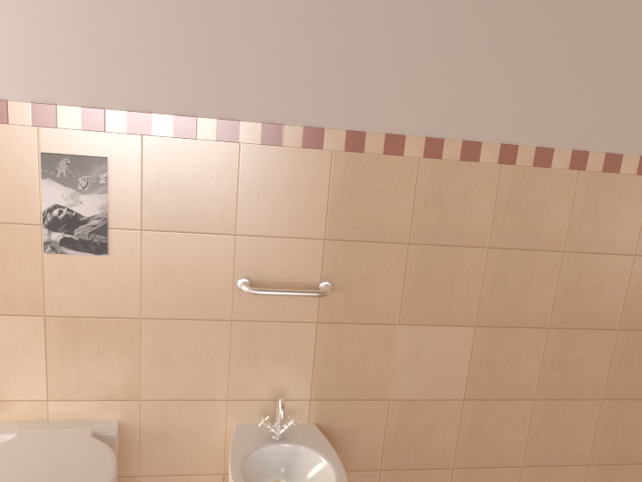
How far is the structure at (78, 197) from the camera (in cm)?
214.7
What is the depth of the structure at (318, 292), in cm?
233.1
